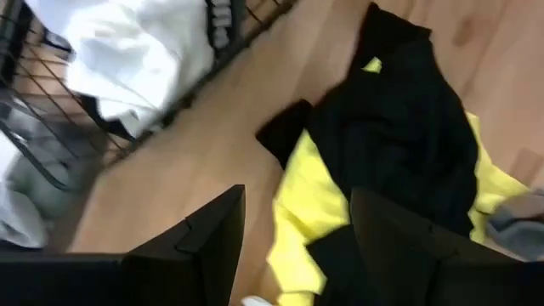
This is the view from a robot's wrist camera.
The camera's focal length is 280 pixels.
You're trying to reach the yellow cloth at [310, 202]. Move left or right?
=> right
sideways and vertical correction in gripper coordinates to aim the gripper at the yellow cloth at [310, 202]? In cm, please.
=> 2.6 cm to the right, then 8.3 cm down
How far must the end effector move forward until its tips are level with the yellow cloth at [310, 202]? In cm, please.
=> approx. 14.6 cm
